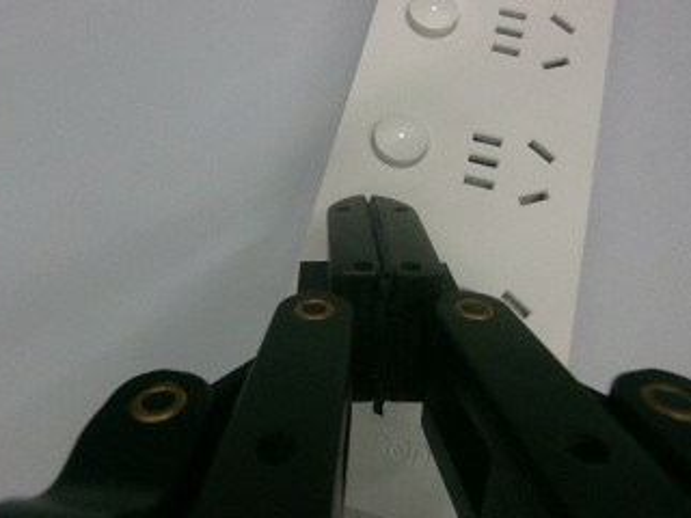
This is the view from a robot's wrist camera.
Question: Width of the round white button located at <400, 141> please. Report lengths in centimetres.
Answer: Around 1.5 cm across.

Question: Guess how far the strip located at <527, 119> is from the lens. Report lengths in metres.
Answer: Somewhere near 0.126 m.

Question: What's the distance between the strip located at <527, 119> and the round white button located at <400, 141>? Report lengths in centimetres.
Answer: About 3.6 cm, straight-line.

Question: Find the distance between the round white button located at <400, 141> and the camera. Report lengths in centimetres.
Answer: Maybe 12.0 cm.

